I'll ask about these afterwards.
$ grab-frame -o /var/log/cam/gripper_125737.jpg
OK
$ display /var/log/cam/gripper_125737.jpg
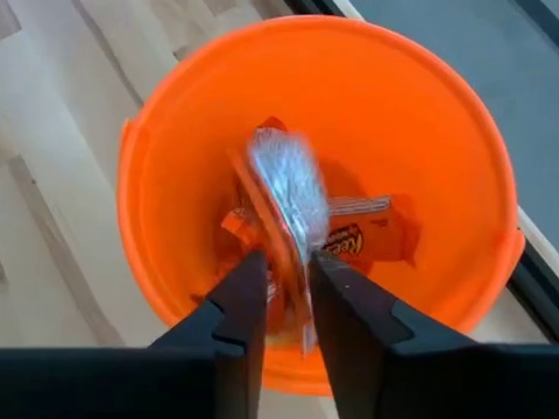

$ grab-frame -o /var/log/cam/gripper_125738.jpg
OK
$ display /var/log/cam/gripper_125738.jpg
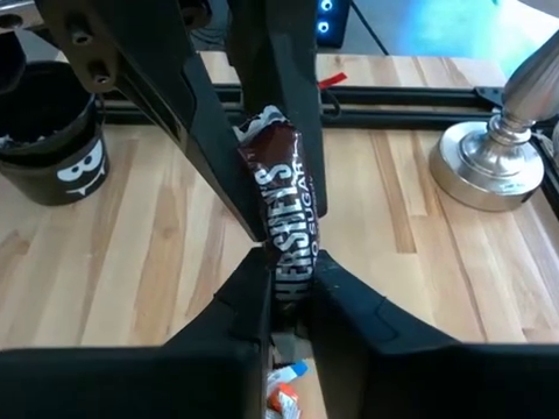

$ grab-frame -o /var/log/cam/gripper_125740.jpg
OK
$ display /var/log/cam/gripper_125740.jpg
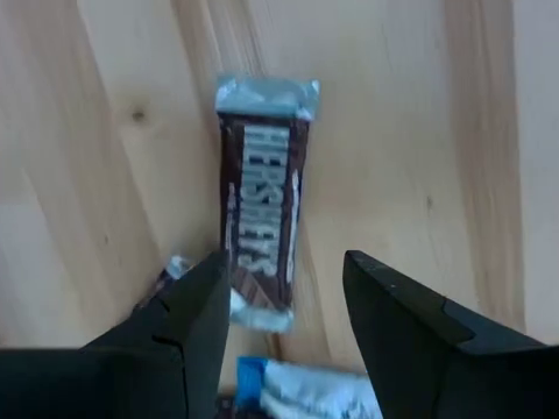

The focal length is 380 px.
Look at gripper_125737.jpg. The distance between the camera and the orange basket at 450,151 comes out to 164 mm.
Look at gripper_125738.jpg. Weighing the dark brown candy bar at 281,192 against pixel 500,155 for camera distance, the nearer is the dark brown candy bar at 281,192.
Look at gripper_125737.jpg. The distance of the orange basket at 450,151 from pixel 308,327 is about 99 mm.
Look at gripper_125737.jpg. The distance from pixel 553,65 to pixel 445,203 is 1382 mm.
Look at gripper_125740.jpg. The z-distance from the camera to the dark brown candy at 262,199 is 122 mm.
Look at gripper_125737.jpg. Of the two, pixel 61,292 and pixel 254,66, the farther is pixel 61,292.
